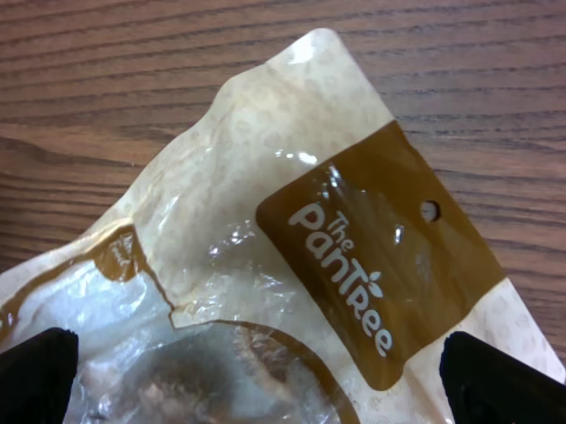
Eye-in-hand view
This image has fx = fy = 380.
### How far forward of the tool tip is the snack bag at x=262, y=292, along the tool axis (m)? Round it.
~0.05 meters

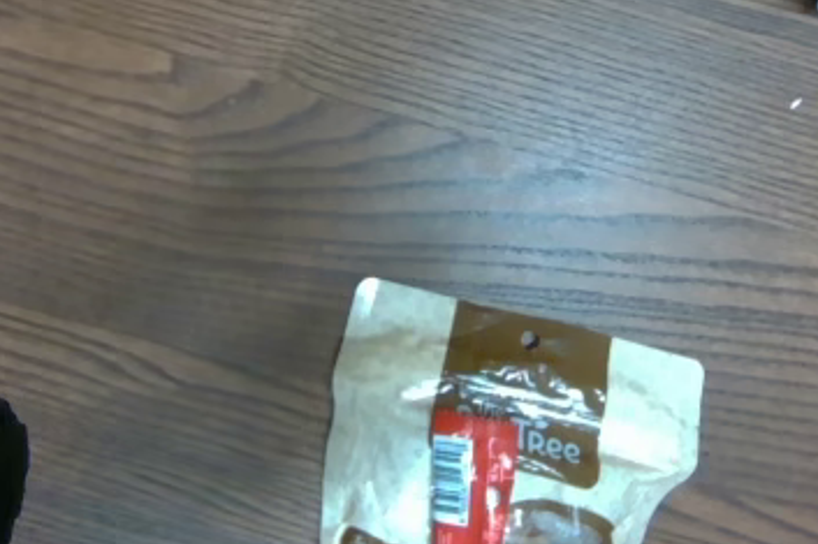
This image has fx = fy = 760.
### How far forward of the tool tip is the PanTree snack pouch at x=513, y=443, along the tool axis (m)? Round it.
~0.16 meters

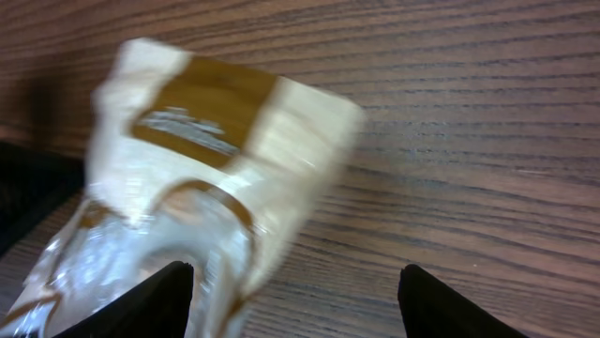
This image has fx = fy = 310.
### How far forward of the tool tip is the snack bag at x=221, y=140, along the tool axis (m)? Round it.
~0.10 meters

